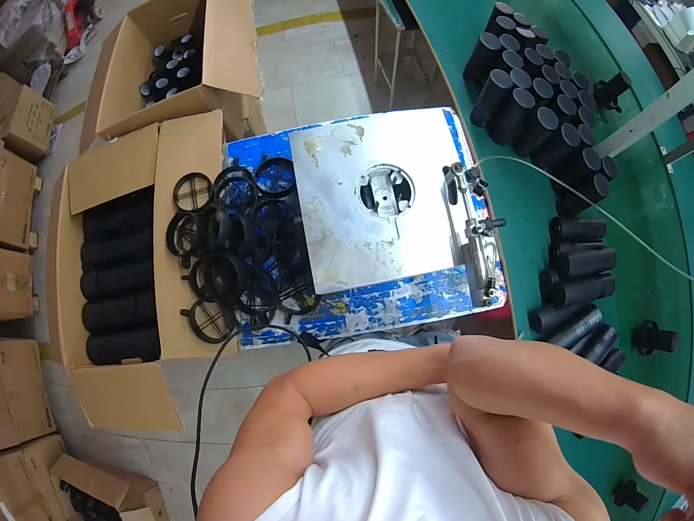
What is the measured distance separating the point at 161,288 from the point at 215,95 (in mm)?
566

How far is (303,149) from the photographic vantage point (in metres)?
0.557

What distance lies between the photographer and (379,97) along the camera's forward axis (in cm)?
146.5

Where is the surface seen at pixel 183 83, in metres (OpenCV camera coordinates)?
(-0.599, -0.657, 0.949)

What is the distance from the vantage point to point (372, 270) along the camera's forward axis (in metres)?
0.527

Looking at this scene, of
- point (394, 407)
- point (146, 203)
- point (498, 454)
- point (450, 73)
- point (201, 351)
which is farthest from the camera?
point (146, 203)

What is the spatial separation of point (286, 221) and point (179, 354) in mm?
384

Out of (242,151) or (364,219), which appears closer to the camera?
(364,219)

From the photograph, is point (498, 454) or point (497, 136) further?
point (497, 136)

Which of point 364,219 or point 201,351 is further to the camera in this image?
point 201,351

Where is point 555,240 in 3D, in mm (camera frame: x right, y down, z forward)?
(488, -42, 635)

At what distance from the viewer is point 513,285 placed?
65.8 centimetres

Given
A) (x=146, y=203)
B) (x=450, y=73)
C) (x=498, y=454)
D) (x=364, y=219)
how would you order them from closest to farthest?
(x=498, y=454) → (x=364, y=219) → (x=450, y=73) → (x=146, y=203)

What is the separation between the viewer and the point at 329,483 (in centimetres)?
21.7

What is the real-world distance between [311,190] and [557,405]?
48.5 cm

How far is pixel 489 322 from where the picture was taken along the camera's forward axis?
1248 mm

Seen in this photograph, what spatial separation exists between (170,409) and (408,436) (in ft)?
2.515

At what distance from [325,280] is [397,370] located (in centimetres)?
20.5

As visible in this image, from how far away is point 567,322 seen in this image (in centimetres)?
60.1

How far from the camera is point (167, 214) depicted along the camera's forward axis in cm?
66.7

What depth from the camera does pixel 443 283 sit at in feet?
2.231

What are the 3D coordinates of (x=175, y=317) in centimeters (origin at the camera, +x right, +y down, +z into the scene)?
(-37.7, 12.9, 63.3)

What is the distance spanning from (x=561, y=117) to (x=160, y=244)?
94.8 cm
